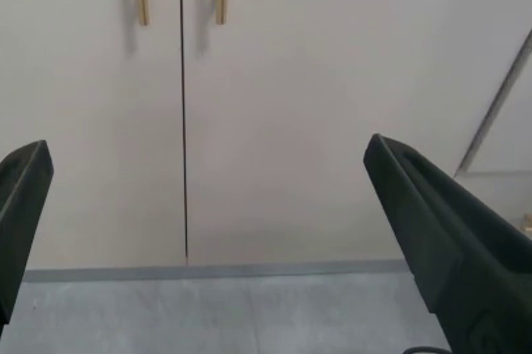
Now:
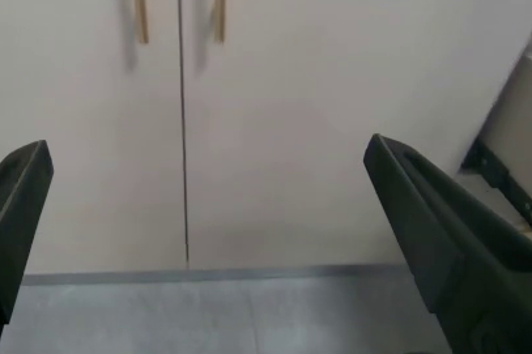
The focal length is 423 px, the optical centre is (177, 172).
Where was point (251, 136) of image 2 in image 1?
[253, 126]
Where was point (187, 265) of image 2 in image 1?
[187, 262]
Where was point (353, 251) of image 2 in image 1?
[356, 247]
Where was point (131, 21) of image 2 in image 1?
[131, 5]
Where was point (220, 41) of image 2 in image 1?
[221, 24]
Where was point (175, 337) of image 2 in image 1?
[175, 335]
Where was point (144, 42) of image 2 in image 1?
[144, 24]
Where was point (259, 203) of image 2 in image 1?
[260, 196]
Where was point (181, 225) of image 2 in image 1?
[180, 219]
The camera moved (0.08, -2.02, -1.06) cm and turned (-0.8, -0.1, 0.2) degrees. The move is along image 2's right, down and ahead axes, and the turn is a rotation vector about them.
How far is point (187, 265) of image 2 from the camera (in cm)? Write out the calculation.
Same point in image 1: (187, 262)
Lens distortion: small
Corrected for the turn = (187, 262) rotated by (0.8, 0.1, -0.2) degrees = (188, 256)
Parallax in y = 256 − 265 = -9 px, too small to triangulate
Depth by eye ≈ 72.5 cm
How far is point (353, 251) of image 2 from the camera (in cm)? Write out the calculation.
Same point in image 1: (356, 247)
Lens distortion: small
Corrected for the turn = (356, 247) rotated by (0.8, 0.1, -0.2) degrees = (357, 240)
Parallax in y = 240 − 251 = -11 px
Pixels from centre = 240 − 172 = 68 px
Depth = (focal length × move down − pixels from centre × move ahead) ÷ parallax = (423 × (-2.02) − 68 × (-1.06)) ÷ (-11) = (-854.46 − (-72.08)) ÷ (-11) = -782.38 ÷ (-11) = 71.1 cm
